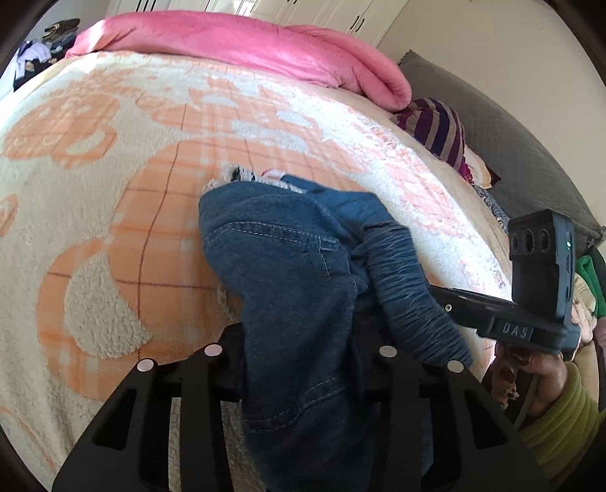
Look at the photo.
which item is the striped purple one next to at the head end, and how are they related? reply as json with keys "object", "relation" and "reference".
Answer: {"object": "striped purple item", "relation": "next to", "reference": "grey headboard"}
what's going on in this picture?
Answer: a gripper is holding a piece of blue denim clothing over a bed with a patterned blanket, while a person's hand holds another black device labeled das at the right.
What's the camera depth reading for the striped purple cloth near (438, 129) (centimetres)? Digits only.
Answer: 85.0
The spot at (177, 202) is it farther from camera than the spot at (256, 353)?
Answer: yes
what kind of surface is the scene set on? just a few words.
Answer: a bed with a fuzzy cream and orange blanket
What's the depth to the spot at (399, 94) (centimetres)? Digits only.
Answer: 99.2
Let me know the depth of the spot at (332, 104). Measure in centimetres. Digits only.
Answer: 54.9
